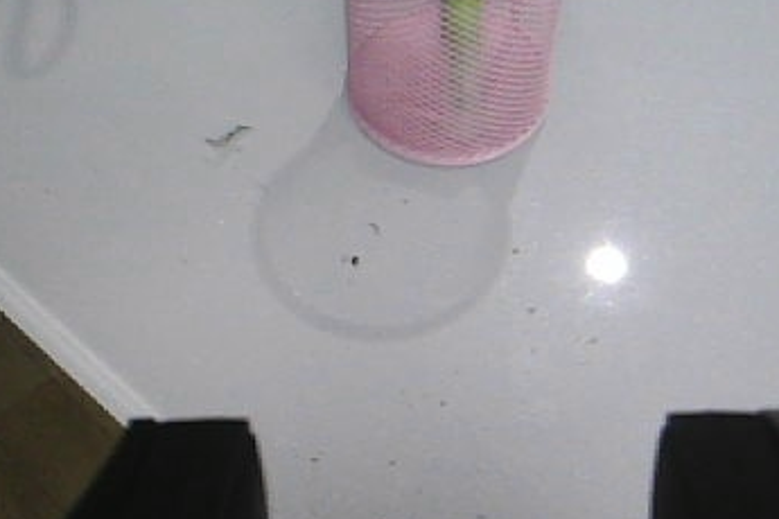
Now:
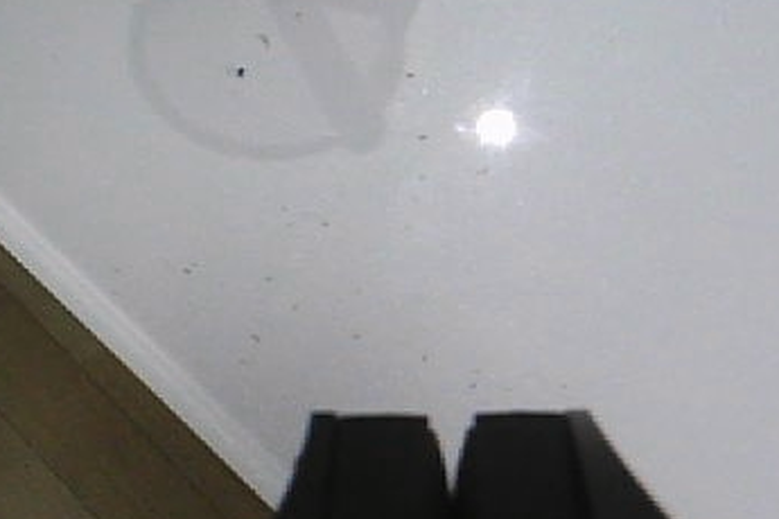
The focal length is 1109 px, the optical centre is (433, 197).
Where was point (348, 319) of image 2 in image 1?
[473, 498]
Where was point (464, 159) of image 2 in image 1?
[574, 328]
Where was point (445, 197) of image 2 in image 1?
[559, 368]
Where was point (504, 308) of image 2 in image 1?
[627, 478]
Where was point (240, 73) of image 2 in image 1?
[354, 261]
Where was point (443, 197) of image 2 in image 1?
[557, 368]
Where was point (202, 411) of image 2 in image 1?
out of view
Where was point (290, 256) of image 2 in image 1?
[411, 437]
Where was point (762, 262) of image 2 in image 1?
out of view
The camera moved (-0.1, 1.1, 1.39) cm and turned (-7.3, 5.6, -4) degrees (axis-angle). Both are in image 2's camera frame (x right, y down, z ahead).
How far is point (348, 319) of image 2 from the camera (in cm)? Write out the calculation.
In image 1: (473, 498)
Lens distortion: small
Without the rotation = (473, 498) rotated by (7.3, -5.6, 4) degrees = (349, 349)
Shift in y = 349 - 319 = 30 px
Pixels from centre = 349 - 197 = 152 px
Depth = (focal length * move down - pixels from centre * move ahead) / shift = (1109 * 1.1 - 152 * 1.39) / 30 = (1219.9 - 211.28) / 30 = 1008.62 / 30 = 33.6 cm
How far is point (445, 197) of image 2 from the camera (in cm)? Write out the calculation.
In image 1: (559, 368)
Lens distortion: small
Without the rotation = (559, 368) rotated by (7.3, -5.6, 4) degrees = (442, 229)
Shift in y = 229 - 197 = 32 px
Pixels from centre = 229 - 197 = 32 px
Depth = (focal length * move down - pixels from centre * move ahead) / shift = (1109 * 1.1 - 32 * 1.39) / 32 = (1219.9 - 44.48) / 32 = 1175.42 / 32 = 36.7 cm
